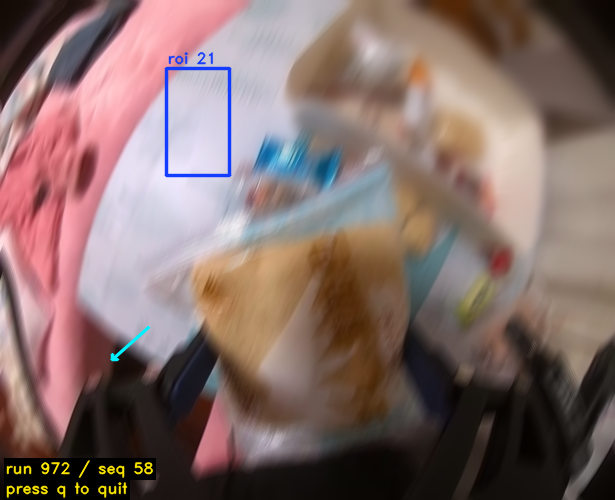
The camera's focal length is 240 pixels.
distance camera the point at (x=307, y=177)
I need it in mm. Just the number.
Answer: 198
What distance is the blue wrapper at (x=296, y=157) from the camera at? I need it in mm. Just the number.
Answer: 194
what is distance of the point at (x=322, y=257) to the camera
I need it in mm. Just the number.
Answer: 89
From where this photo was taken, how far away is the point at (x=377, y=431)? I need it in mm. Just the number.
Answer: 98
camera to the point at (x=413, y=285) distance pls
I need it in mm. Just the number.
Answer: 249
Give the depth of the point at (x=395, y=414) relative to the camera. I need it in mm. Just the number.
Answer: 99
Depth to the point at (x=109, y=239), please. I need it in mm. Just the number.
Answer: 209
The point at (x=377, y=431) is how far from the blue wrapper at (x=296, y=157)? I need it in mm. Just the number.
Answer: 210
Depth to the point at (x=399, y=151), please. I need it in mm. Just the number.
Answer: 151
